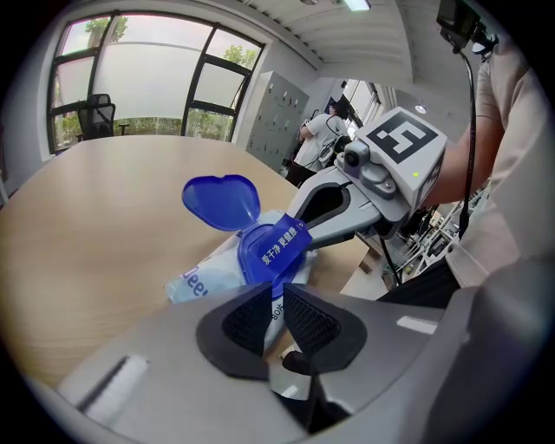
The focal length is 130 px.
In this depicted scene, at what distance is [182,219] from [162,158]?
34.0 centimetres

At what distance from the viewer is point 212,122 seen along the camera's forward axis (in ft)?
6.847

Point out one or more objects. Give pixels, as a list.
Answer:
- blue printed seal label [278,248]

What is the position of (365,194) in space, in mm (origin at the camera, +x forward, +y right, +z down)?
(115, 89, -25)

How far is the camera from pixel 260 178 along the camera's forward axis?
45.5 cm

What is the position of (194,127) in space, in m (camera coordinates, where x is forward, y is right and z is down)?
(1.933, -1.552, -1.761)

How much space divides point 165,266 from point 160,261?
11 mm

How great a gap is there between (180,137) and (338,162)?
86.9 centimetres

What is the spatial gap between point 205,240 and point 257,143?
243.2 cm

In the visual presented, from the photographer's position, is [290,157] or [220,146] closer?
[220,146]

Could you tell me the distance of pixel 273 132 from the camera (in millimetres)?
2171

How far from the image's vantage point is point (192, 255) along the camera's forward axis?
0.160m

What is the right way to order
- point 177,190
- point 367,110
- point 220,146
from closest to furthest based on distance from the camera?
point 177,190 → point 220,146 → point 367,110

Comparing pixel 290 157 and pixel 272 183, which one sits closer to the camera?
pixel 272 183

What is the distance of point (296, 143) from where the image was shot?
299.6cm

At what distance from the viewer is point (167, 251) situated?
148 millimetres

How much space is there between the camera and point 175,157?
370 millimetres

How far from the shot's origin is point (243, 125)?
2.063m
